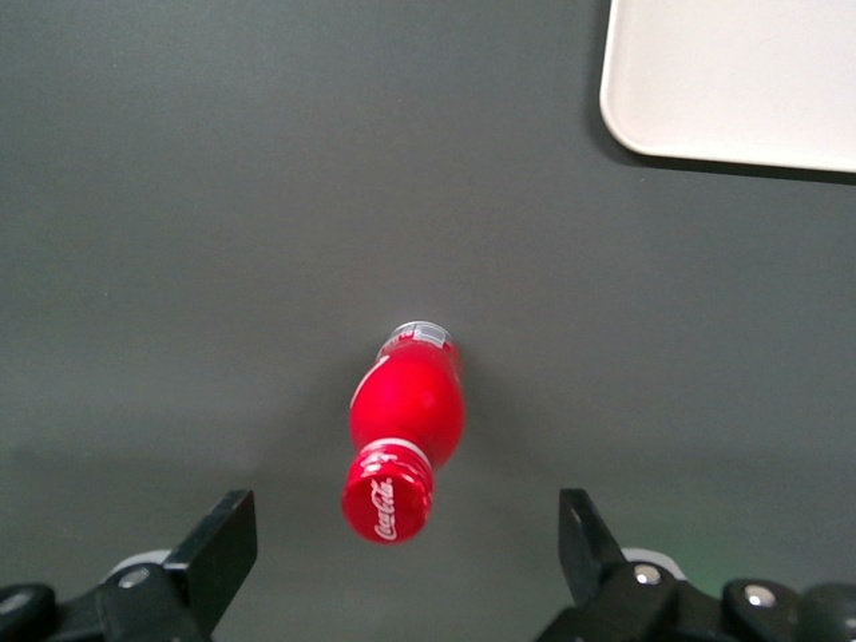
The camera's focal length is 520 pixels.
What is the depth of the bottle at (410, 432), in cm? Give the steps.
Real span: about 4.6 cm
Opposite edges: (351, 428), (459, 437)
Span in the image = sqrt((459 - 351)^2 + (437 - 428)^2) = 108 px
Distance from the camera = focal length * real span / span in the image = 520 * 4.6 / 108 = 22.1 cm
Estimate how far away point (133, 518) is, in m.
0.355
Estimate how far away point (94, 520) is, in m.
0.356
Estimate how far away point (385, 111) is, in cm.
31.1
